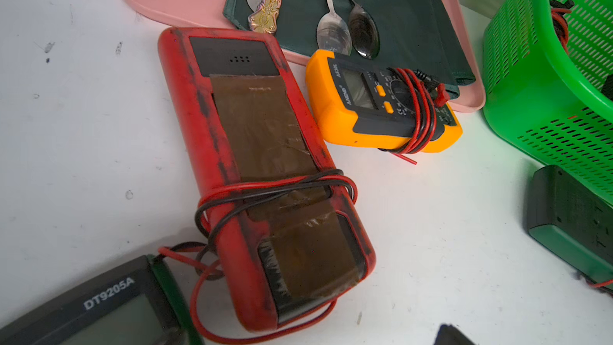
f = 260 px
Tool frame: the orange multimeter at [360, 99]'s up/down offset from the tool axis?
Target offset 6 centimeters up.
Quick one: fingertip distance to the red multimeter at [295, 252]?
Estimated at 5 centimeters.
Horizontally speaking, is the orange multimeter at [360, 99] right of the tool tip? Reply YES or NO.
YES.
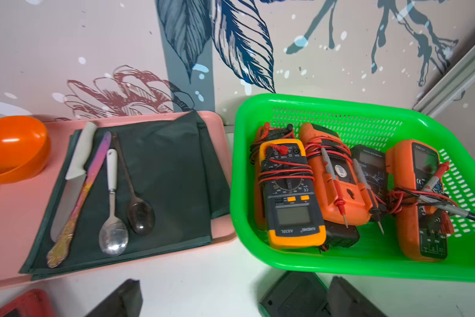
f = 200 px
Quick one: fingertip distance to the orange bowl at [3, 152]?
Estimated at 44 centimeters.
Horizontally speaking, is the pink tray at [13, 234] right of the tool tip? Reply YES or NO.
NO.
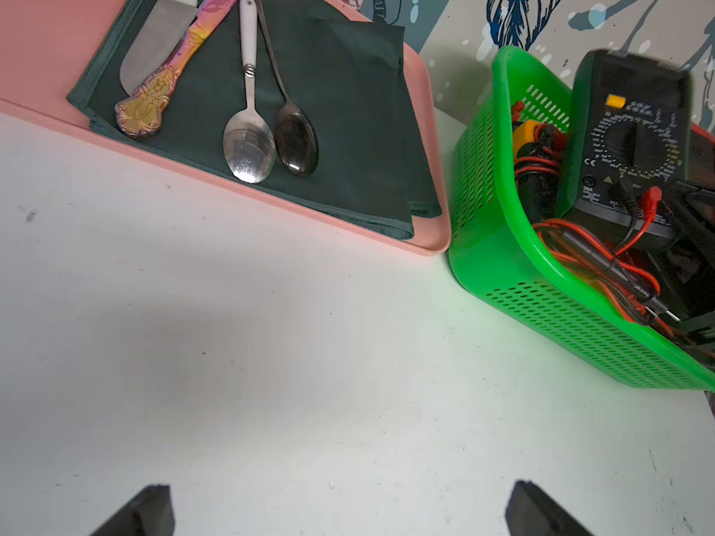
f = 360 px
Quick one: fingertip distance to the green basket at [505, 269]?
Estimated at 24 centimeters.
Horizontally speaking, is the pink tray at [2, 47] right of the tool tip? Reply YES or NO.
NO.
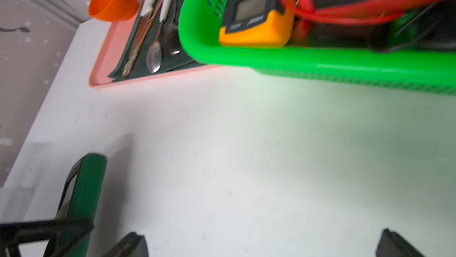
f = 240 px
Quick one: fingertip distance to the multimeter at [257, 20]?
Estimated at 16 centimeters.
